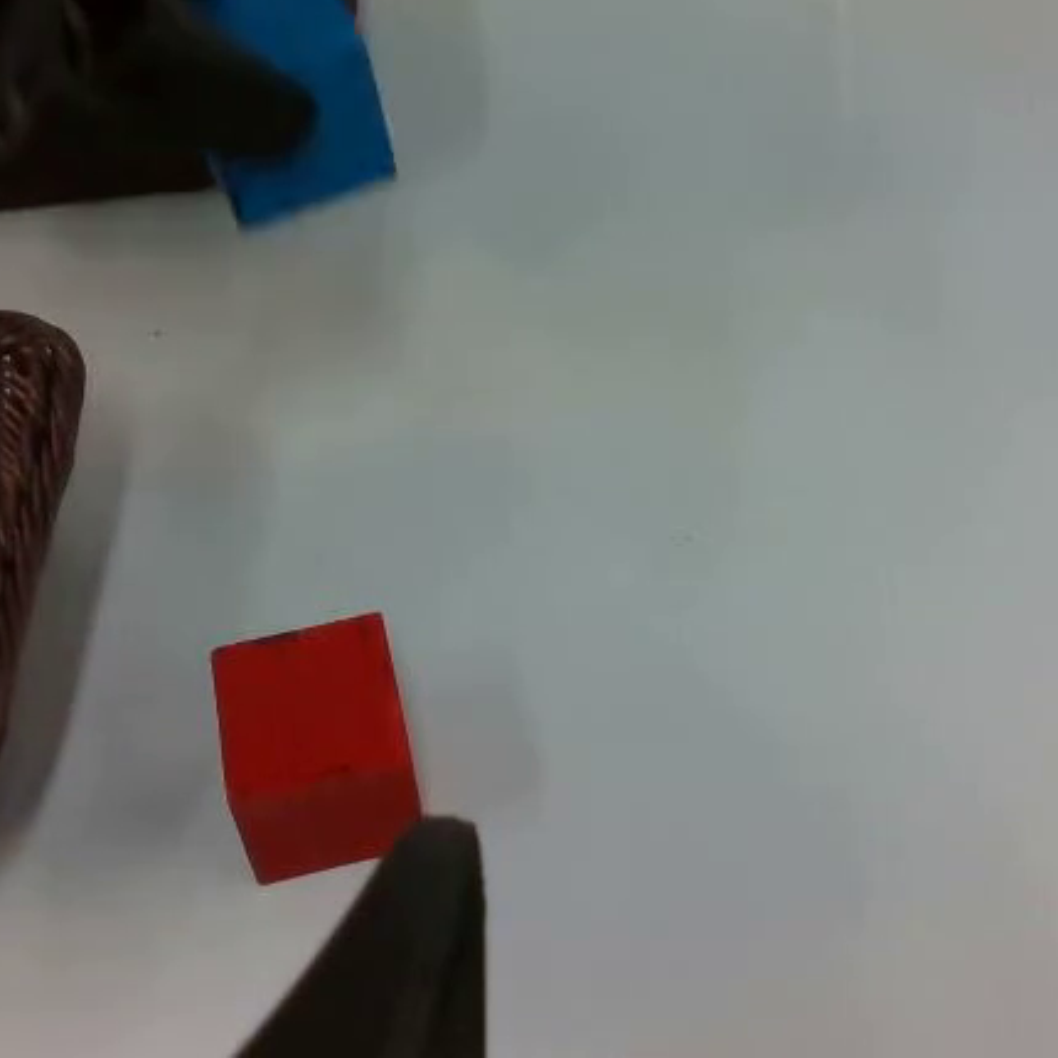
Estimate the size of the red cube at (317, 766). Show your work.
Real span ≈ 6.7 cm
Endpoints: (288, 632), (339, 865)
Span in the image = √((339 − 288)² + (865 − 632)²) = 239 px
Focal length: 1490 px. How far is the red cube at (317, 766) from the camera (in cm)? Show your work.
Distance = focal length × real span ÷ span in the image = 1490 × 6.7 ÷ 239 = 41.8 cm
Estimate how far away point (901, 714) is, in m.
0.447
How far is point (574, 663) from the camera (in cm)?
46.3
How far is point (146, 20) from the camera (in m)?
0.353
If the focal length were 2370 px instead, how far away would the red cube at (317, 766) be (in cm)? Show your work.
Distance = focal length × real span ÷ span in the image = 2370 × 6.7 ÷ 239 = 66.4 cm
